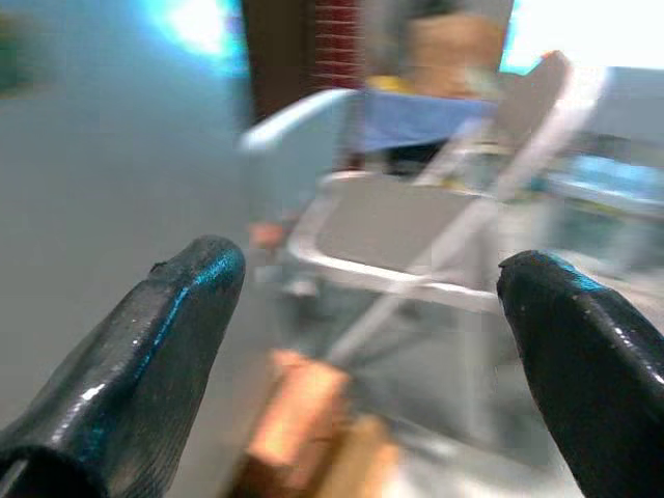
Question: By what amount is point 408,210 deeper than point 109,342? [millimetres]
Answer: 809

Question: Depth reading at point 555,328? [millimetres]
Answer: 79

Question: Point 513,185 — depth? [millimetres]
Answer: 563

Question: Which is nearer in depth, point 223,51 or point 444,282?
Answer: point 223,51

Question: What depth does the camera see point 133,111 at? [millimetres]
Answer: 342

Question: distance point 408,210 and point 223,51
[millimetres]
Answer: 525

